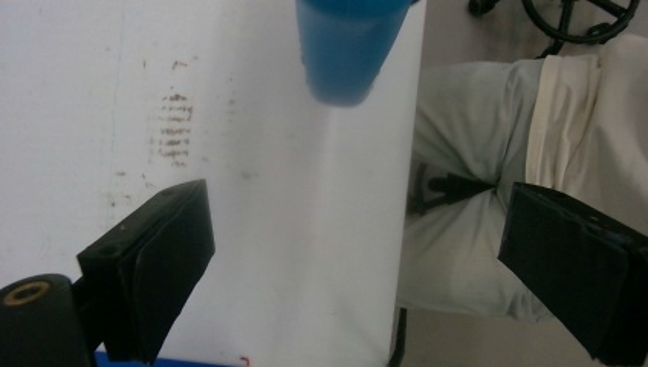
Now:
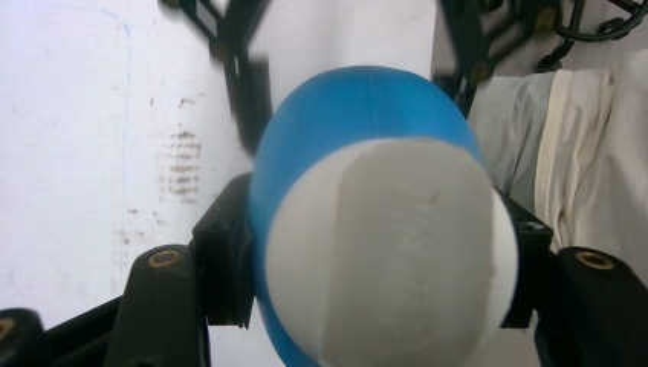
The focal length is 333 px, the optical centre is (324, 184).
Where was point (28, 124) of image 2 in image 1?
[16, 83]
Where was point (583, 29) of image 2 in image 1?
[572, 31]
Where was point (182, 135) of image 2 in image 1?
[174, 98]
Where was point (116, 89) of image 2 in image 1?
[109, 50]
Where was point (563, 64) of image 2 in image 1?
hidden
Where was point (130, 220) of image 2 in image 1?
[118, 183]
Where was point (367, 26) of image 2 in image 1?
out of view
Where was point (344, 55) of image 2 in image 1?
hidden
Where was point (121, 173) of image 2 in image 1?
[110, 134]
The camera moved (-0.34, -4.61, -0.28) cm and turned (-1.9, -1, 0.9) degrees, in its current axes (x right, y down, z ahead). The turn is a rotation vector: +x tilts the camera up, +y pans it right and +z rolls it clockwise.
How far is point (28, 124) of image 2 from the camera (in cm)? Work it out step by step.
In image 1: (16, 83)
Lens distortion: small
Corrected for the turn = (16, 83) rotated by (1.9, 1, -0.9) degrees = (22, 77)
Parallax in y = 77 − 124 = -47 px
Pixels from centre = 77 − 184 = -107 px
Depth = (focal length × move down − pixels from centre × move ahead) ÷ parallax = (333 × (-4.61) − (-107) × (-0.28)) ÷ (-47) = (-1535.13 − 29.96) ÷ (-47) = -1565.09 ÷ (-47) = 33.3 cm
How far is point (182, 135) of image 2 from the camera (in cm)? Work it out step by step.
In image 1: (174, 98)
Lens distortion: small
Corrected for the turn = (174, 98) rotated by (1.9, 1, -0.9) degrees = (178, 89)
Parallax in y = 89 − 135 = -46 px
Pixels from centre = 89 − 184 = -95 px
Depth = (focal length × move down − pixels from centre × move ahead) ÷ parallax = (333 × (-4.61) − (-95) × (-0.28)) ÷ (-46) = (-1535.13 − 26.6) ÷ (-46) = -1561.73 ÷ (-46) = 34.0 cm
